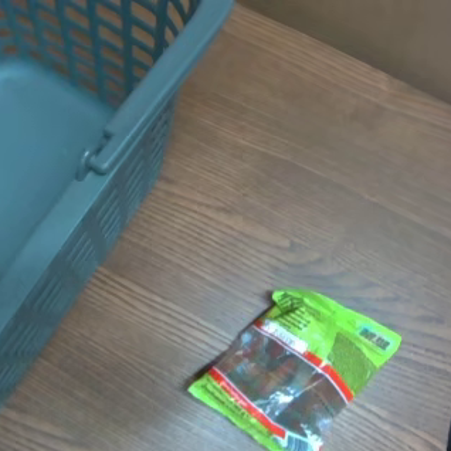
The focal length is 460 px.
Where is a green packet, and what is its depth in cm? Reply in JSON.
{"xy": [305, 356], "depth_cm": 44.3}
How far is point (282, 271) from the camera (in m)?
0.51
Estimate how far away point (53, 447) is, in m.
0.45
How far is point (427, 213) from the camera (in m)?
0.53
